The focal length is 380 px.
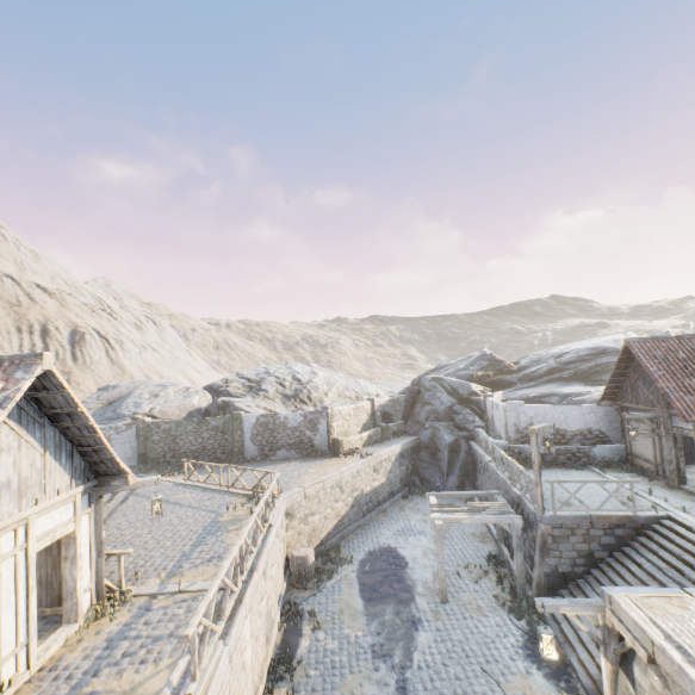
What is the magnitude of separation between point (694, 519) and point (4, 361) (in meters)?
18.7

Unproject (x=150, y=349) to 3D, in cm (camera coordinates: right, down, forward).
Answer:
(-3352, 58, 6455)

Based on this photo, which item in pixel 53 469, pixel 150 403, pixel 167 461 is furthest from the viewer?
pixel 150 403

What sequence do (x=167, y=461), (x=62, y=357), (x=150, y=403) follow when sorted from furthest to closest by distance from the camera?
(x=62, y=357) > (x=150, y=403) > (x=167, y=461)

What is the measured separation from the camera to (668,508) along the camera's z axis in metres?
13.1

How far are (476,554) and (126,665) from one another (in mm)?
14715

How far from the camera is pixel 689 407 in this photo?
44.5ft

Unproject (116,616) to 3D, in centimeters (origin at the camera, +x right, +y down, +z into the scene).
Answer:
(-534, 624, 870)

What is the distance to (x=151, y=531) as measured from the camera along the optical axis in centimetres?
1395

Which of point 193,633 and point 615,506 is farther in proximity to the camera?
point 615,506

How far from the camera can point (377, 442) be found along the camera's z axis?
93.0ft

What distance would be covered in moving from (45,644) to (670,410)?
2034 cm

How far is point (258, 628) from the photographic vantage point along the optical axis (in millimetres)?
10656

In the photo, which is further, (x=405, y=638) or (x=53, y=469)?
(x=405, y=638)

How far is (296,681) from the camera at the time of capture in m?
10.8

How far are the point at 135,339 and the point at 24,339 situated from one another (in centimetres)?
1700

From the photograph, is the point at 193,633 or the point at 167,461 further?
the point at 167,461

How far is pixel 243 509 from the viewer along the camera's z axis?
1568 cm

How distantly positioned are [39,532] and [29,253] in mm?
87088

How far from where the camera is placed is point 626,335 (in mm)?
34674

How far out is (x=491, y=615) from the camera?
1313cm

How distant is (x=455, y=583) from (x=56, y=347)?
52318 millimetres

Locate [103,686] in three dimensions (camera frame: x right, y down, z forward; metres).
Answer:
(-4.42, 6.14, 6.80)
